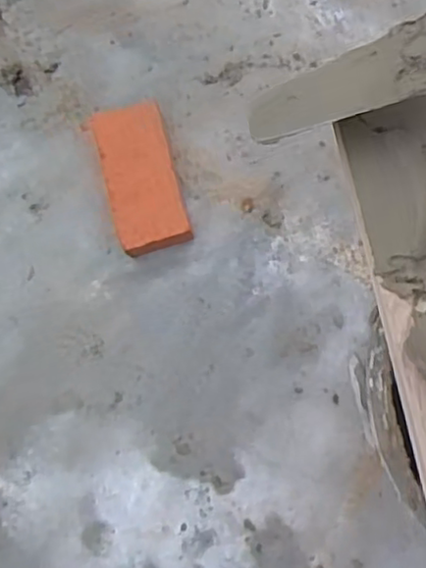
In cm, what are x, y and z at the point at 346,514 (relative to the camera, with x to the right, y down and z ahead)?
(15.5, 26.4, 81.0)

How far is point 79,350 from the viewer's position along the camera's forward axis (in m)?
0.87

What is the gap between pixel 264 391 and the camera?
0.85 metres

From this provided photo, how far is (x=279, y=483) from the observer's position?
2.711 feet

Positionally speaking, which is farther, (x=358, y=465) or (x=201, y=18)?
(x=201, y=18)

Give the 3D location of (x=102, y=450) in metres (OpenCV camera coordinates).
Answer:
(-0.130, 0.197, 0.859)

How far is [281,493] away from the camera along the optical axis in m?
0.82

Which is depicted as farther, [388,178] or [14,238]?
[14,238]

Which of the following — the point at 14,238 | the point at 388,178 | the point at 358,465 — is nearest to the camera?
the point at 388,178

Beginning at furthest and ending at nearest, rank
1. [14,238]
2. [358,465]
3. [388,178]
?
[14,238]
[358,465]
[388,178]

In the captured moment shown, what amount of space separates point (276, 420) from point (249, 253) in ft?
0.68

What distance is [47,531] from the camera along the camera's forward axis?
0.85m

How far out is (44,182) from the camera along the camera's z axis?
920 millimetres

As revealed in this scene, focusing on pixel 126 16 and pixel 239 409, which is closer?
pixel 239 409

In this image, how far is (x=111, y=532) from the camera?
84.5 centimetres

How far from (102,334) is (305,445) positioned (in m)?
0.28

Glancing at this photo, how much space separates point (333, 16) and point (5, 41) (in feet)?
1.53

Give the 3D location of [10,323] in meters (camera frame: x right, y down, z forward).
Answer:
(-0.250, 0.046, 0.880)

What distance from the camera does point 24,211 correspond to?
3.003 ft

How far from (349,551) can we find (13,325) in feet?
1.59

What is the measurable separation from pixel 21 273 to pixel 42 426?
0.19 meters

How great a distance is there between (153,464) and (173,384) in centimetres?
9.5

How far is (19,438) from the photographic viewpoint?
86.9cm
